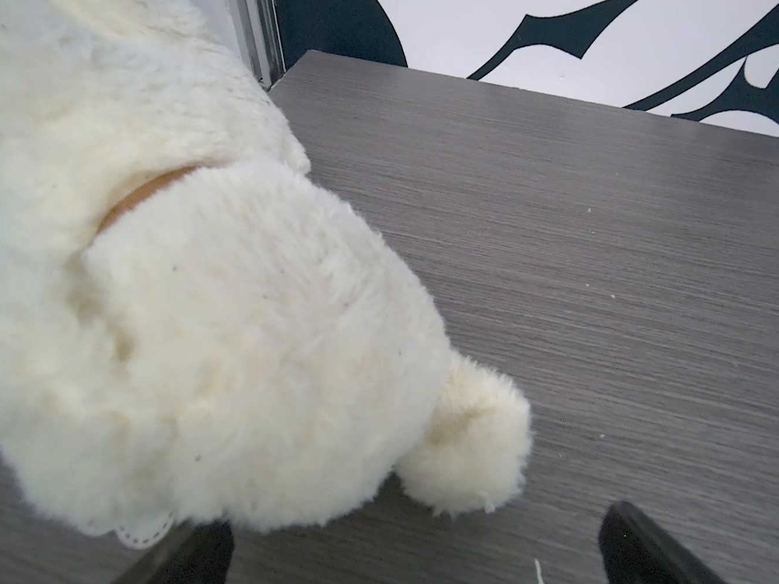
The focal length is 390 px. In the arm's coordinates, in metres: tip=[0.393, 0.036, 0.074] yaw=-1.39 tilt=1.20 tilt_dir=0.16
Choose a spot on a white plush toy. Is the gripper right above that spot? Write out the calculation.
White plush toy: at (167, 328)
Where the gripper would land: (394, 577)
Gap right in the picture ≈ -0.053 m
Gap up in the picture ≈ 0.026 m
Picture right, in the arm's axes = (cos(yaw), sin(yaw)) = (cos(-1.39), sin(-1.39)) = (0.180, -0.984)
Picture up, in the arm's axes = (-sin(yaw), cos(yaw)) = (0.984, 0.180)
Move = gap right × picture right + gap up × picture up = -0.053 × (0.180, -0.984) + 0.026 × (0.984, 0.180) = (0.016, 0.057) m
Goal = tip + move = (0.393, 0.036) + (0.016, 0.057) = (0.409, 0.093) m
Distance to move = √(0.016² + 0.057²) = 0.059 m
Lined up (within 0.02 m)? 0.059 ≥ 0.02, so no
